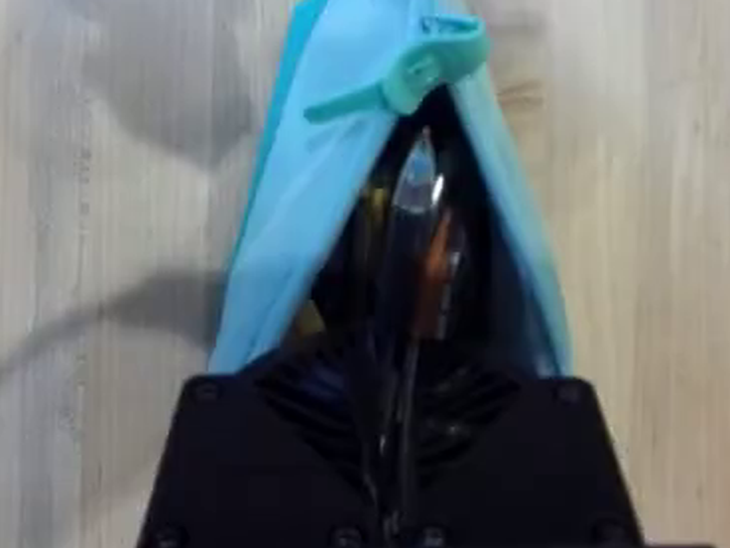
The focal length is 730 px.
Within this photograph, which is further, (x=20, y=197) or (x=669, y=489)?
(x=669, y=489)

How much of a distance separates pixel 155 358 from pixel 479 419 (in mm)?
177

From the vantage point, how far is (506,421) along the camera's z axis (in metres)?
0.145

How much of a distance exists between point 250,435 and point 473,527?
0.047 metres

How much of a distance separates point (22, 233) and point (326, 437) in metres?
0.189

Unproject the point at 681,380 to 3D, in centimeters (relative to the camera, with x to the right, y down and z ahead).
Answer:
(14.0, 4.7, 31.7)

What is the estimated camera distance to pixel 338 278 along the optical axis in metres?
0.230

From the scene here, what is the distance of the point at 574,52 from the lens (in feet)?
1.018

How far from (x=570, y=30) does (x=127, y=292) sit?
8.43 inches

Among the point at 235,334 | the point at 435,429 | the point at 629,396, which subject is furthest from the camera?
the point at 629,396

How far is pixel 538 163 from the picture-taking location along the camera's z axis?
309 mm

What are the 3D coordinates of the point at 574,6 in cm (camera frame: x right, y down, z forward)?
(9.0, -11.5, 31.0)

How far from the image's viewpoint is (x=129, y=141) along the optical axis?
0.289m

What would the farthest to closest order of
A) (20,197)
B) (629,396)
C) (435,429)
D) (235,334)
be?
(629,396)
(20,197)
(235,334)
(435,429)

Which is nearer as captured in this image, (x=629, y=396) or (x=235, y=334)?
(x=235, y=334)

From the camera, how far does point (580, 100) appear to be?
0.311 m

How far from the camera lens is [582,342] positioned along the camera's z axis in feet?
1.021

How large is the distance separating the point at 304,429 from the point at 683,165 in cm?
23.9

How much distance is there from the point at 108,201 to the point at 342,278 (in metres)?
0.114

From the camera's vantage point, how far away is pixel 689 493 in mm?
317

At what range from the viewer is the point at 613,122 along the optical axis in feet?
1.026

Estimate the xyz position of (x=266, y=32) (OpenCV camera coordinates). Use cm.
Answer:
(-3.9, -9.7, 29.5)

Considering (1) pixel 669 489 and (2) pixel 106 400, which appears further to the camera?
(1) pixel 669 489
